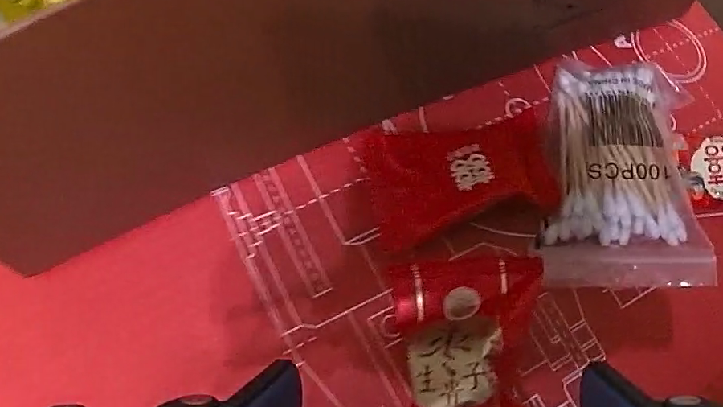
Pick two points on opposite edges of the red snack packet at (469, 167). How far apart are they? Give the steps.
Physical span ≈ 6.9 cm
Endpoints: (370, 194), (542, 149)
Span in the image = √((542 − 370)² + (194 − 149)²) = 178 px
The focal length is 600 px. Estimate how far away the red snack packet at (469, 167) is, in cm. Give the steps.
Depth = focal length × physical span ÷ span in the image = 600 × 6.9 ÷ 178 = 23.3 cm
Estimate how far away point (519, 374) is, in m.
0.21
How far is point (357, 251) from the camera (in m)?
0.22
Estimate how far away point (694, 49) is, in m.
0.28
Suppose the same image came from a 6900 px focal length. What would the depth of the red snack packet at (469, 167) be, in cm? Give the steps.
Depth = focal length × physical span ÷ span in the image = 6900 × 6.9 ÷ 178 = 267.5 cm
